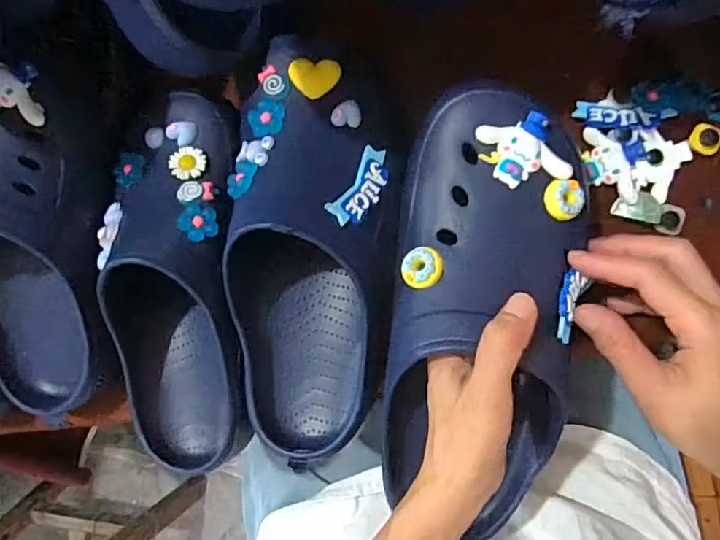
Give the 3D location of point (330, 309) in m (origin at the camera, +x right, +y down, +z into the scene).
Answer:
(-0.020, 0.027, 0.385)

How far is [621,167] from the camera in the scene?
367 mm

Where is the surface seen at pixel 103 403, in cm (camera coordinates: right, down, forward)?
(-19.5, 10.1, 42.7)

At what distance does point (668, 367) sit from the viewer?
0.975ft

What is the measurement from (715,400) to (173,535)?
1.116 m

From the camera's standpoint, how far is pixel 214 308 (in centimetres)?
35.5

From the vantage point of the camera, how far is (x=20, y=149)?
35.3 cm

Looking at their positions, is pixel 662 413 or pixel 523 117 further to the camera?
pixel 523 117

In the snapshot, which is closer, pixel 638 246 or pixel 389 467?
pixel 638 246

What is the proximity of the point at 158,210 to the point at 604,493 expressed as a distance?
0.396 metres

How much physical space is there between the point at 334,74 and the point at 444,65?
0.082 meters

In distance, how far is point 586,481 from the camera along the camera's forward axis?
0.441m

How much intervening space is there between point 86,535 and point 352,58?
0.973 m

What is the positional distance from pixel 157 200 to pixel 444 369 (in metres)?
0.215

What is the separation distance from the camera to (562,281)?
31.6 cm

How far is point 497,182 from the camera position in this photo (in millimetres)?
321

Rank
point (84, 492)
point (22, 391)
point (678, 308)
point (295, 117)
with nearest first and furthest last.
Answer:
1. point (678, 308)
2. point (295, 117)
3. point (22, 391)
4. point (84, 492)

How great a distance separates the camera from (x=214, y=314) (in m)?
0.356

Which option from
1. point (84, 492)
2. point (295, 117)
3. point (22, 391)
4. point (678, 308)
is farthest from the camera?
point (84, 492)

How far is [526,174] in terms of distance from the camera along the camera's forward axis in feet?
1.045

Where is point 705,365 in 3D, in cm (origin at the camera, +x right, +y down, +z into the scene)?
(17.3, 4.7, 27.7)

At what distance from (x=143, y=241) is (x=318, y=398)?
15.4 centimetres

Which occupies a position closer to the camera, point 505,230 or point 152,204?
point 505,230
